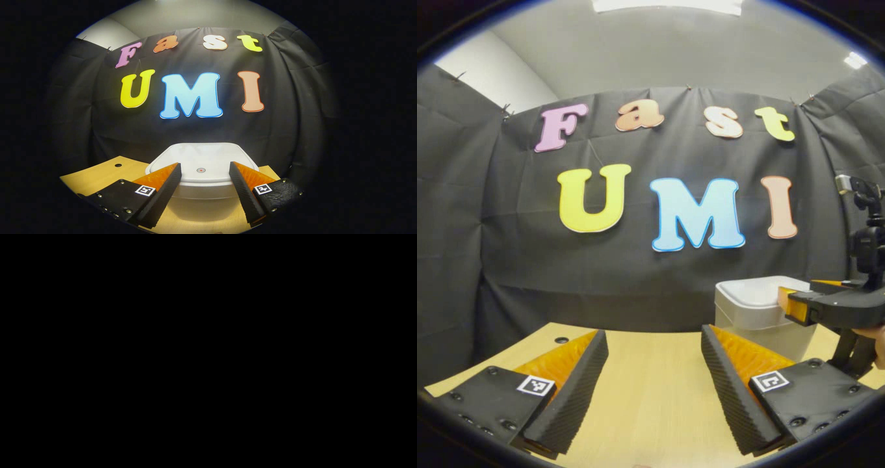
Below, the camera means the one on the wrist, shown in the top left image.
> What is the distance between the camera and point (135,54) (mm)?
Close to 546 millimeters.
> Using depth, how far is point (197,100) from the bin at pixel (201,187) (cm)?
Just about 50.5 centimeters.
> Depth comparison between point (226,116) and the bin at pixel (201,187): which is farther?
Probably point (226,116).
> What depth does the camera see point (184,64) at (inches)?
Maybe 22.8 inches.
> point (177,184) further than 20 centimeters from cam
no
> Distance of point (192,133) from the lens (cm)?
I'd estimate 57.6 centimeters.
